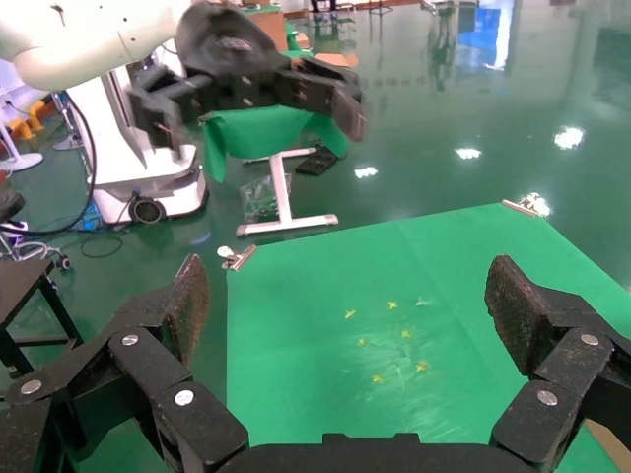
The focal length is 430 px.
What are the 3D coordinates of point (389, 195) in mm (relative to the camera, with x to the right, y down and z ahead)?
(161, -89, 934)

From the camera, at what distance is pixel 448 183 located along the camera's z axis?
38.03 inches

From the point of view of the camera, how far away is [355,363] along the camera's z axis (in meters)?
0.563

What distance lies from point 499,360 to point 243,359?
33.7cm

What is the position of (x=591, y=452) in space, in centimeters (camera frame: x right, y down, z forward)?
(29.1, 22.8, 44.5)

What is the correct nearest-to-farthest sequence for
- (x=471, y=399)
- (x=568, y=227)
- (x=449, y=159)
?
(x=471, y=399)
(x=568, y=227)
(x=449, y=159)

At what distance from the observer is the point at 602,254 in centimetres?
72.9

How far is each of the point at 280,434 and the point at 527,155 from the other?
915mm

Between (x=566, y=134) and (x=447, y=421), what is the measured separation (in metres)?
0.980

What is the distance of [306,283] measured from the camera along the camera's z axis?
0.703 metres

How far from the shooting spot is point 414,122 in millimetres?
1272

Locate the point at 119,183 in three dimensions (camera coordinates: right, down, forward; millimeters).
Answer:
(-418, -113, 918)

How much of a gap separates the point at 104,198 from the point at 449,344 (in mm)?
772

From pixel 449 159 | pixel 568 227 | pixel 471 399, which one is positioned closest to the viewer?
pixel 471 399

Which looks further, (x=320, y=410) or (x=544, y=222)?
(x=544, y=222)

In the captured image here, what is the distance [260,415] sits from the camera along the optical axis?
0.505m

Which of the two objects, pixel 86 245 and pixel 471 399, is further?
pixel 86 245

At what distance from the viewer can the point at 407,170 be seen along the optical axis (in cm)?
102.4

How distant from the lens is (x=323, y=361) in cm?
56.7

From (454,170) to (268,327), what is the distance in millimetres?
622

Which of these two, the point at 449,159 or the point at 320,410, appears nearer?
the point at 320,410

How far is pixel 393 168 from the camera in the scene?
104.0 cm

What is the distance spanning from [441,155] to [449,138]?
0.118m
